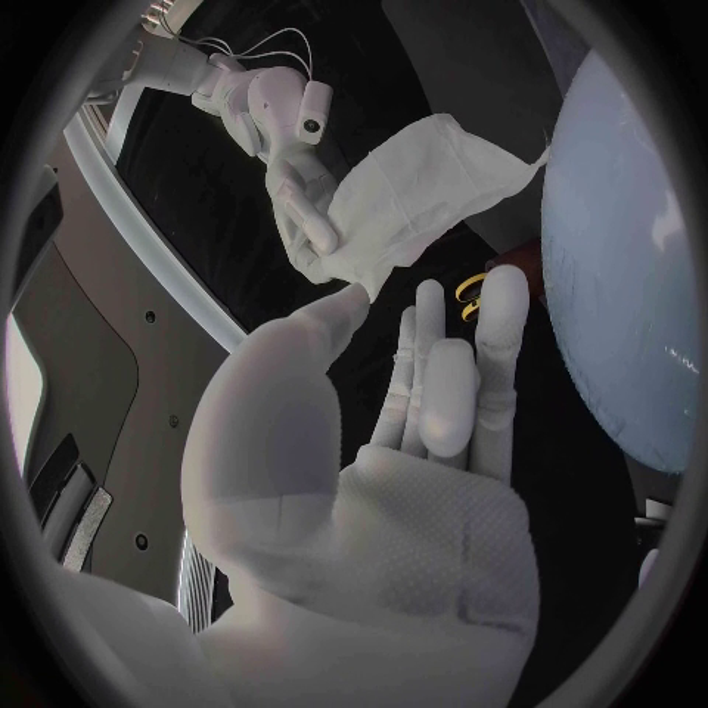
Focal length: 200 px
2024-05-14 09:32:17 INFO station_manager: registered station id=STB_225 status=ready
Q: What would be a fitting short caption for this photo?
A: Two robot hands at work, seen from a wrist camera
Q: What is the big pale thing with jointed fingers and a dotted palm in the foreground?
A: A robot hand
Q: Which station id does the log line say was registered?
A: The registered station id is STB_225.
Q: Let me check the distance from the surface at (195, 278) to the surface at (363, 353).
A: 1307 mm.
Q: Is the surface at (363, 353) less than 2000 mm out from the lens?
A: Yes.
Q: Not the pixel distance, the real one: how far is the spot at (472, 288) from the surface at (370, 341)?
A: 675 mm.
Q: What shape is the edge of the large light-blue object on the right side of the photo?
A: Its visible edge is a smooth, rounded curve.
